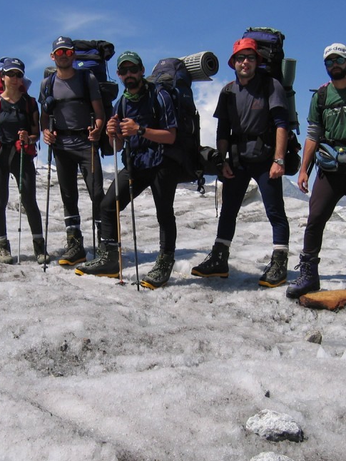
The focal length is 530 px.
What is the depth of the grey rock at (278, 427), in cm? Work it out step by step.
Edges: (246, 420), (304, 436)
Physical size ≈ 36.5 cm
Size in the image = sqrt((304 - 246)^2 + (436 - 420)^2) = 60 px
Distance = focal length * physical size / size in the image = 530 * 36.5 / 60 = 322.4 cm
